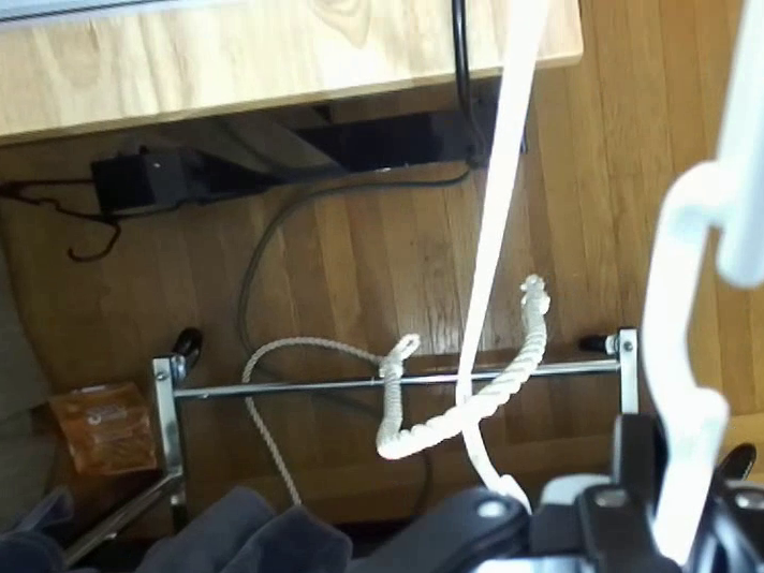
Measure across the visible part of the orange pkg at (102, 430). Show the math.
Actual span ≈ 15.1 cm
Opposite edges: (95, 386), (110, 474)
Span in pixels = √((110 - 95)² + (474 - 386)²) = 89 px
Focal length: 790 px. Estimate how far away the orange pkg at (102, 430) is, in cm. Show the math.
Distance from the camera = focal length × actual span / span in pixels = 790 × 15.1 / 89 = 134.0 cm
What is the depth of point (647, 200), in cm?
128.1
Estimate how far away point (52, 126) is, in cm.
56.1
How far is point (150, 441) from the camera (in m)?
1.296
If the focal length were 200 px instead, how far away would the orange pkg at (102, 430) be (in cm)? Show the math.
Distance from the camera = focal length × actual span / span in pixels = 200 × 15.1 / 89 = 33.9 cm
